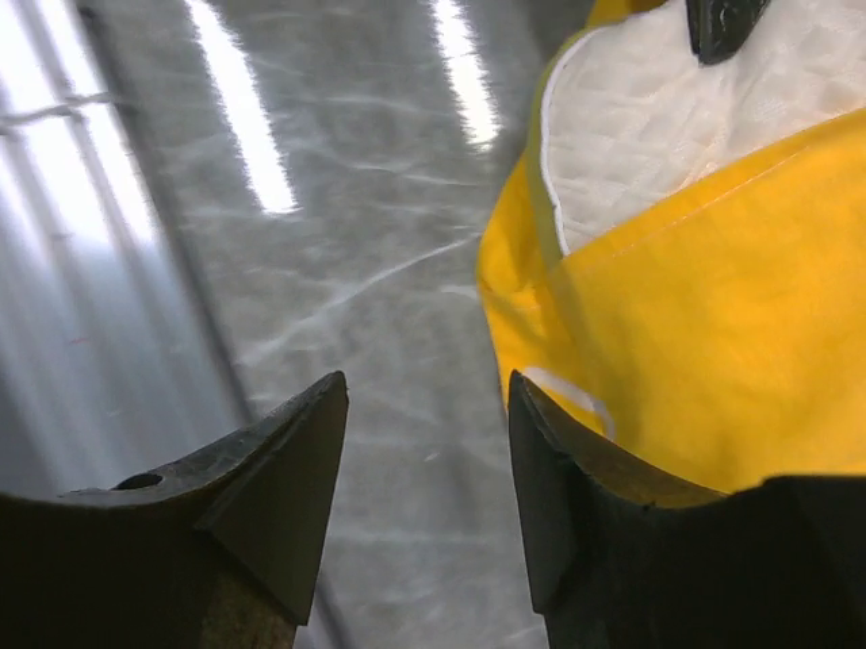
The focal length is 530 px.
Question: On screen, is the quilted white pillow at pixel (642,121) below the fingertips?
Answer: No.

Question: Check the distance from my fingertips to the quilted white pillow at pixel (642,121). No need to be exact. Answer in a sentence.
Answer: The gap between the jaw tips and the quilted white pillow at pixel (642,121) is about 11 cm.

